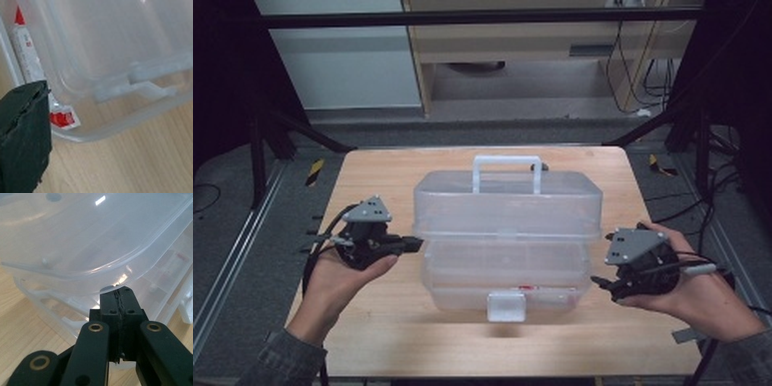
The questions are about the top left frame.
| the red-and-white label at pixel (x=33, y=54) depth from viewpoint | 10.0 in. |
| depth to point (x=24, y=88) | 3.8 in. |
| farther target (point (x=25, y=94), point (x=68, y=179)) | Point (x=68, y=179). |
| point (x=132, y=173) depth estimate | 11.0 in. |
